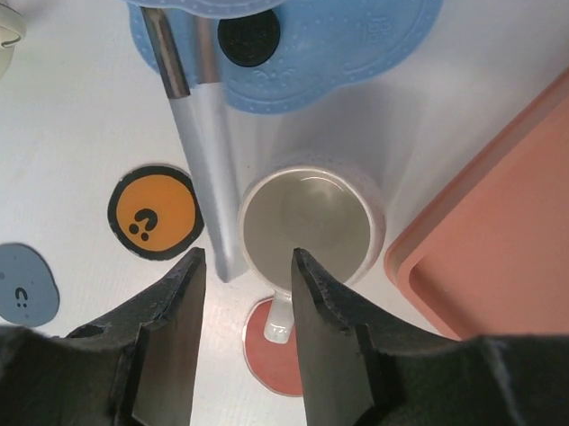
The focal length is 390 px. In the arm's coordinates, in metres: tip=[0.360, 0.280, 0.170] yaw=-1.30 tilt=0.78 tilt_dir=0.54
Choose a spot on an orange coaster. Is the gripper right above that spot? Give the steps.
Orange coaster: at (270, 357)
Going straight down, the gripper lands at: (288, 215)
Offset right in the picture: about -0.022 m
Offset up in the picture: about -0.133 m
Picture right, in the arm's axes = (cos(yaw), sin(yaw)) = (cos(-1.30), sin(-1.30)) = (0.267, -0.964)
Picture up, in the arm's axes = (-sin(yaw), cos(yaw)) = (0.964, 0.267)
Move = offset right * picture right + offset up * picture up = -0.022 * (0.267, -0.964) + (-0.133) * (0.964, 0.267) = (-0.134, -0.014) m
New position = tip + move = (0.360, 0.280) + (-0.134, -0.014) = (0.226, 0.266) m
Length of the move = sqrt((-0.134)^2 + (-0.014)^2) = 0.135 m
Lined up (within 0.02 m)? 0.135 >= 0.02, so no
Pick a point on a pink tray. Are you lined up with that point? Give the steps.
Pink tray: at (509, 261)
Going straight down, the gripper lands at: (288, 215)
Offset right in the picture: about 0.145 m
Offset up in the picture: about -0.033 m
Picture right, in the arm's axes = (cos(yaw), sin(yaw)) = (cos(-1.30), sin(-1.30)) = (0.267, -0.964)
Picture up, in the arm's axes = (-sin(yaw), cos(yaw)) = (0.964, 0.267)
Move = offset right * picture right + offset up * picture up = 0.145 * (0.267, -0.964) + (-0.033) * (0.964, 0.267) = (0.007, -0.149) m
New position = tip + move = (0.360, 0.280) + (0.007, -0.149) = (0.367, 0.131) m
Length of the move = sqrt(0.007^2 + (-0.149)^2) = 0.149 m
Lined up (within 0.02 m)? 0.149 >= 0.02, so no
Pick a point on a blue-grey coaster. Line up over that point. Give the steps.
Blue-grey coaster: at (23, 294)
Going straight down, the gripper lands at: (288, 215)
Offset right in the picture: about -0.272 m
Offset up in the picture: about -0.100 m
Picture right, in the arm's axes = (cos(yaw), sin(yaw)) = (cos(-1.30), sin(-1.30)) = (0.267, -0.964)
Picture up, in the arm's axes = (-sin(yaw), cos(yaw)) = (0.964, 0.267)
Move = offset right * picture right + offset up * picture up = -0.272 * (0.267, -0.964) + (-0.100) * (0.964, 0.267) = (-0.169, 0.236) m
New position = tip + move = (0.360, 0.280) + (-0.169, 0.236) = (0.191, 0.516) m
Length of the move = sqrt((-0.169)^2 + 0.236^2) = 0.290 m
Lined up before the move (within 0.02 m)? 0.290 >= 0.02, so no
